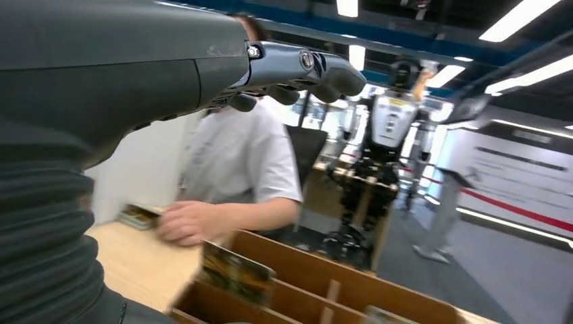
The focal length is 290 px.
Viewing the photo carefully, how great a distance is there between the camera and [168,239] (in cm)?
45.9
